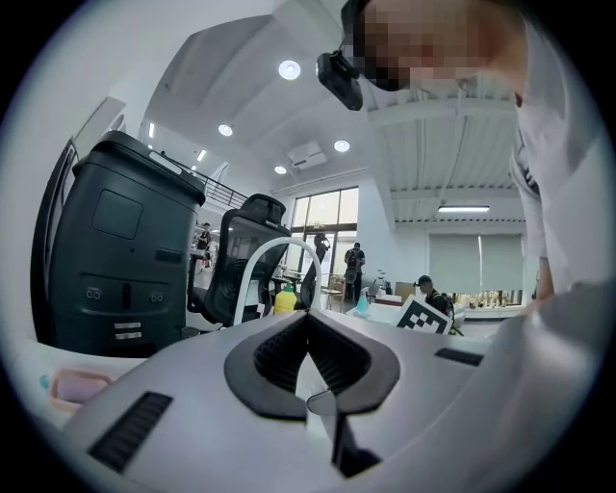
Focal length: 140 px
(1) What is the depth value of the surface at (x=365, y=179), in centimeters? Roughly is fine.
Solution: 479 cm.
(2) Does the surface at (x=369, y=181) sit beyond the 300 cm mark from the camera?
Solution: Yep.
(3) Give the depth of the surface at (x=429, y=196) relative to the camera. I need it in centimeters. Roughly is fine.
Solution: 230 cm.
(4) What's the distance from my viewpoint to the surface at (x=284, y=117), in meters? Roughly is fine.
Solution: 3.31 m.
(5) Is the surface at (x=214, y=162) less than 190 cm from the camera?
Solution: Nope.
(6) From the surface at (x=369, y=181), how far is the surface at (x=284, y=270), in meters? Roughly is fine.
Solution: 4.61 m.
